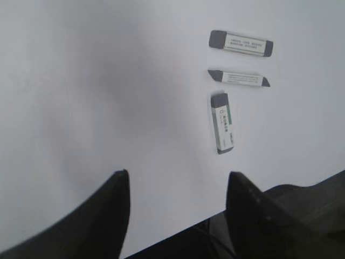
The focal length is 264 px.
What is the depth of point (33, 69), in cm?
20.1
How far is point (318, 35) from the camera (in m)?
0.288
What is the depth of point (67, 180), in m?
0.229
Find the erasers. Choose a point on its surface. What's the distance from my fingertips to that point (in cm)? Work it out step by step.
Where the fingertips would meet: pixel (177, 190), depth ≈ 12.0 cm
Erasers: pixel (224, 122), depth ≈ 26.2 cm
Forward = object depth - fingertip depth = 26.2 - 12.0 = 14.2 cm
Right of the fingertips ≈ 4.9 cm
Down from the fingertips ≈ -3.0 cm
Total distance = sqrt(forward^2 + right^2 + down^2) = sqrt(14.2^2 + 4.9^2 + (-3.0)^2) = 15.3 cm
